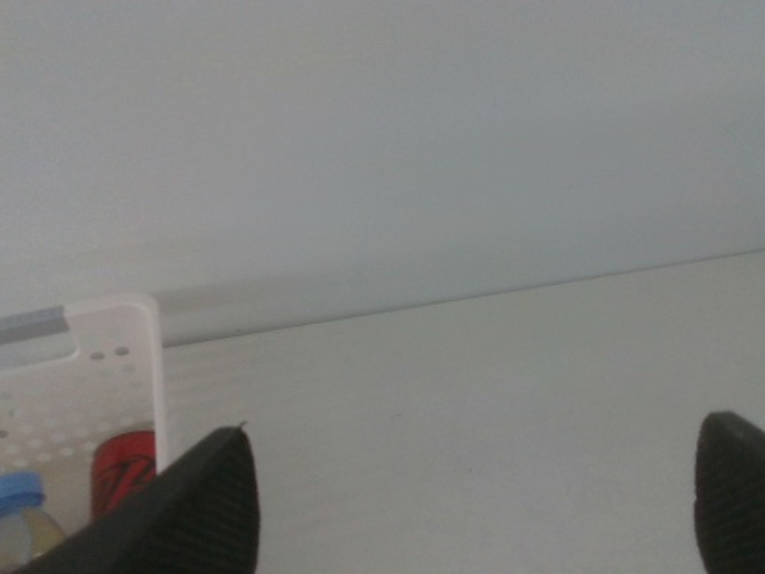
Operator: quick check: the bottle at <23, 533> left or right of the tool tip
Robot: left
Operator: Along the approach axis only, how far from the fingertips to the bottle at <23, 533>? Report lengths in centimetres. Digits only.
Robot: 22.6
